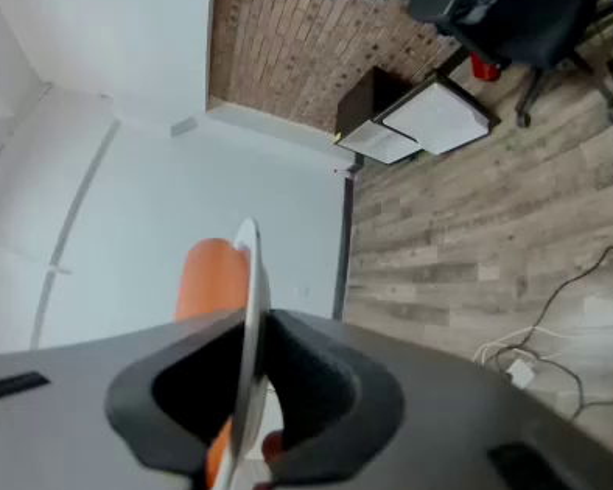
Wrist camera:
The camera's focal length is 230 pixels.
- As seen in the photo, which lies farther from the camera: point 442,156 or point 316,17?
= point 442,156
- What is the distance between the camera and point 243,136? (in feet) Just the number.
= 5.5
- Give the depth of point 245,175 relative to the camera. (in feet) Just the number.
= 5.6
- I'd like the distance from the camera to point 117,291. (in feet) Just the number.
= 4.2
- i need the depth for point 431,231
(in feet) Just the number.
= 4.1
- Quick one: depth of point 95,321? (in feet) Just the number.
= 3.9
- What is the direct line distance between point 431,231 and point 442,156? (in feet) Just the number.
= 1.4
